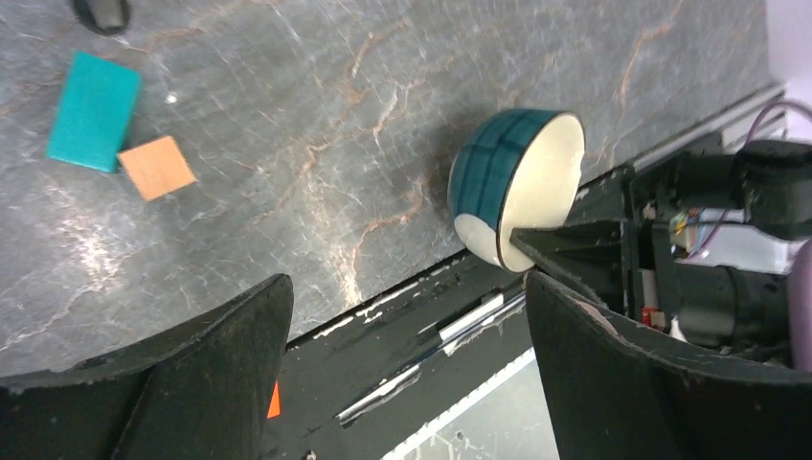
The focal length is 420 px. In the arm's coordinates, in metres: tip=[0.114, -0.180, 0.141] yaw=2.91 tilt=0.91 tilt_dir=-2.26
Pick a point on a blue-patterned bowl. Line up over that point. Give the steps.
Blue-patterned bowl: pixel (514, 179)
Where the gripper would land: (303, 242)
Gap right in the picture ≈ 0.098 m
Gap up in the picture ≈ 0.038 m
Picture right, in the arm's axes = (cos(yaw), sin(yaw)) = (cos(2.91), sin(2.91)) = (-0.973, 0.230)
Picture up, in the arm's axes = (-sin(yaw), cos(yaw)) = (-0.230, -0.973)
Move = gap right · picture right + gap up · picture up = 0.098 · (-0.973, 0.230) + 0.038 · (-0.230, -0.973) = (-0.104, -0.014) m
Target = tip + move = (0.114, -0.180) + (-0.104, -0.014) = (0.010, -0.194) m
Distance to move = √((-0.104)² + (-0.014)²) = 0.105 m
Already lined up (within 0.02 m)? 0.105 ≥ 0.02, so no
